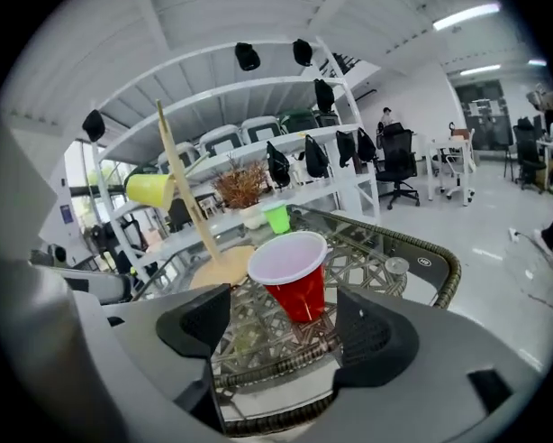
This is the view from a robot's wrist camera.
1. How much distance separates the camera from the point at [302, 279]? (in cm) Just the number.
9.3
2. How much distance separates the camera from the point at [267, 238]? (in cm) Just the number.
39.6
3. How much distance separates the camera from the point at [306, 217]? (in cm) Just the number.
42.1
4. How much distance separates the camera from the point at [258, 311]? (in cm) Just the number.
16.3
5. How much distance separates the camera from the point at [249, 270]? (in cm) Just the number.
10.9
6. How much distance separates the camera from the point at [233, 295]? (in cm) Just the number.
21.0
